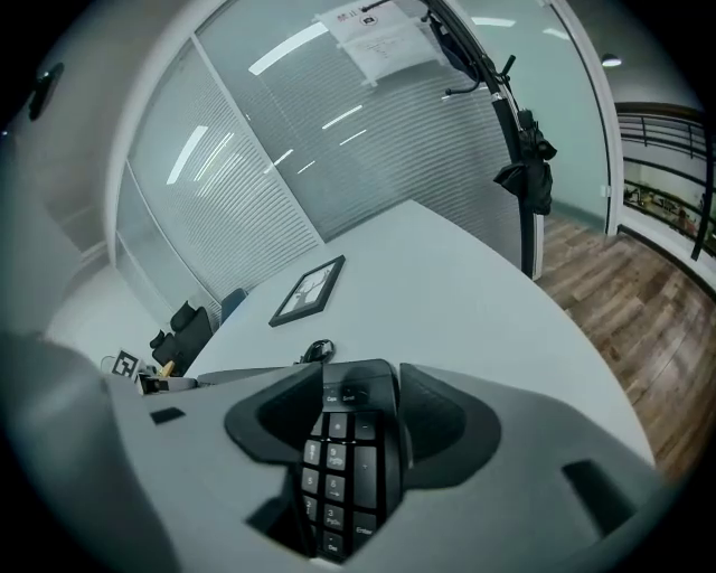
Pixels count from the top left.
How far does the camera sit from the point at (366, 252)? Roughly is fine. Reply in plain English. -> The point at (366, 252) has a depth from the camera of 401 millimetres.
The point at (212, 329): more than 800 millimetres from the lens or not? Return a boolean. -> True
Am I right that the point at (465, 265) is closer to the camera than the point at (252, 147), or not? Return a boolean. -> True
